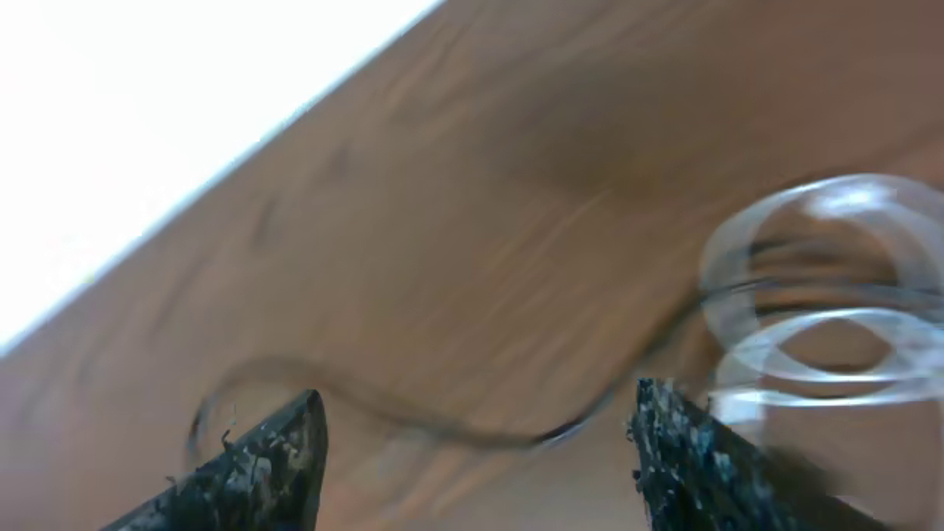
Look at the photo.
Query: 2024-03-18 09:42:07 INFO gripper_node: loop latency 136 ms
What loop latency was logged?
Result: The logged loop latency was 136 ms.
Query: how far ahead of the gripper tips is the white coil at x=826, y=295 along its axis
Result: 15.3 cm
Query: Tell me which way, left or right, the TCP should go for the white coil at x=826, y=295.
Result: Right
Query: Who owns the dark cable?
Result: I can't tell from the photo who owns the cable.
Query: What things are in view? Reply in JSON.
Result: ["brown surface", "thin dark cable", "pale translucent loops", "bright white area", "two dark gripper fingers"]
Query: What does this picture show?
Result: A blurry, close-up view of a brown surface with a thin dark cable and pale translucent loops on it, a bright white area at the upper left, and two worn dark gripper fingers at the bottom.
